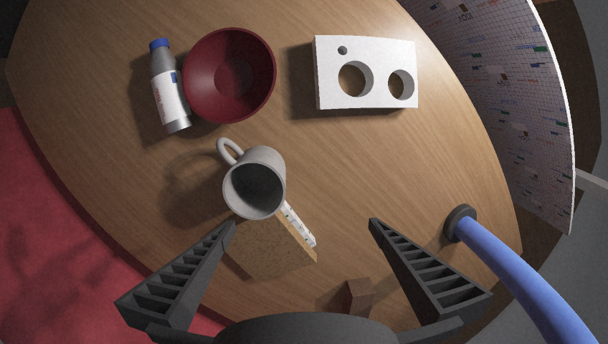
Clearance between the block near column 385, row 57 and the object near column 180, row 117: 0.17 m
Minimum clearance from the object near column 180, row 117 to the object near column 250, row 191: 0.05 m
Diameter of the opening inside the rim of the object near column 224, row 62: 0.12 m
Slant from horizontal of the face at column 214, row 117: 59 degrees
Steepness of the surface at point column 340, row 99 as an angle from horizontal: 0 degrees
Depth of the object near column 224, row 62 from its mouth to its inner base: 0.04 m
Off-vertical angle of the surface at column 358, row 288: 0 degrees
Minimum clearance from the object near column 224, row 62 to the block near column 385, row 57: 0.05 m
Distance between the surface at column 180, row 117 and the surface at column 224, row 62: 0.10 m
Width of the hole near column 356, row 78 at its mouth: 0.05 m
